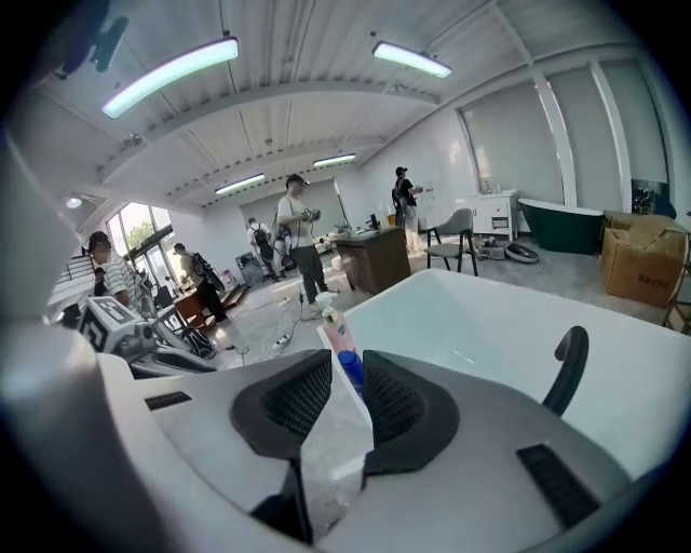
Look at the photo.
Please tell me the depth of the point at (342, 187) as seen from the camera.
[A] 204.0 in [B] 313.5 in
[A]
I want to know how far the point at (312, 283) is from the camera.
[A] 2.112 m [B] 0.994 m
[A]
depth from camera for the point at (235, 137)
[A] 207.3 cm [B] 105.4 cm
[A]
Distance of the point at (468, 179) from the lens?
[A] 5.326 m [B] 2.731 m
[B]
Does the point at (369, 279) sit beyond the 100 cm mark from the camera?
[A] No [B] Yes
[B]
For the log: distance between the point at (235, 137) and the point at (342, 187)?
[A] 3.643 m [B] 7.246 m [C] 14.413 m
[A]
